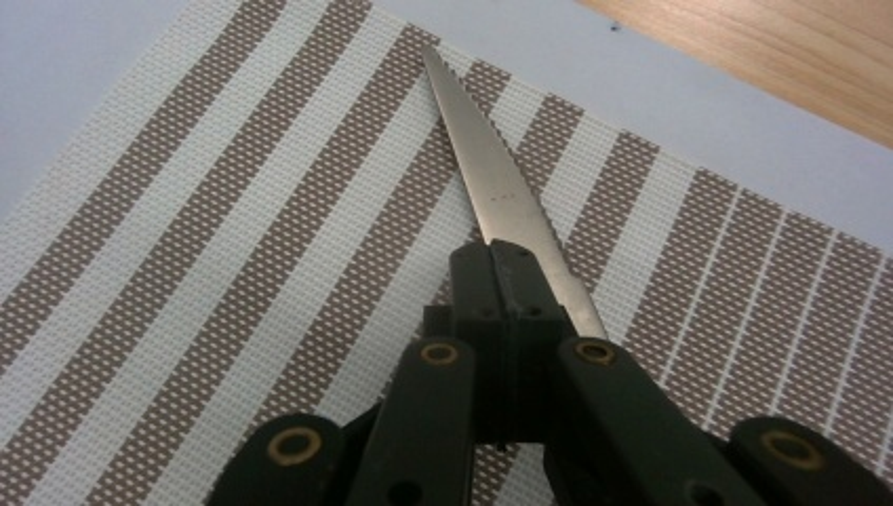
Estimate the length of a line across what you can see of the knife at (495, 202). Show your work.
Real size ≈ 1.4 cm
Opposite edges: (474, 214), (528, 185)
Size in pixels = √((528 − 474)² + (214 − 185)²) = 61 px
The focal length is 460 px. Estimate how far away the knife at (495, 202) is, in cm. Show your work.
Depth = focal length × real size ÷ size in pixels = 460 × 1.4 ÷ 61 = 10.6 cm
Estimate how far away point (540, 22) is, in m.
0.132
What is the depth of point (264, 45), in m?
0.126
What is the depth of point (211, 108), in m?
0.121
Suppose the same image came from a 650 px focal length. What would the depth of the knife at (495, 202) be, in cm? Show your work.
Depth = focal length × real size ÷ size in pixels = 650 × 1.4 ÷ 61 = 14.9 cm
